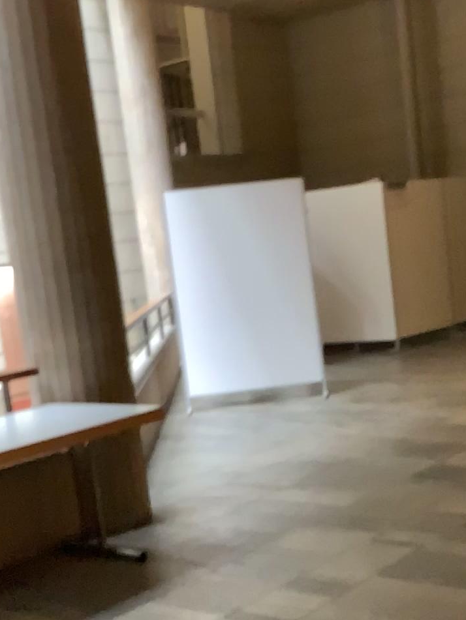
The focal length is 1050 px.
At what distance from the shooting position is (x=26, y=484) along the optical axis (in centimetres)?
489

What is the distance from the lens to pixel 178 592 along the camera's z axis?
4392 millimetres

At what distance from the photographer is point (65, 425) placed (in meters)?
4.71

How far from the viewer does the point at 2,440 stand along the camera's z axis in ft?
14.9
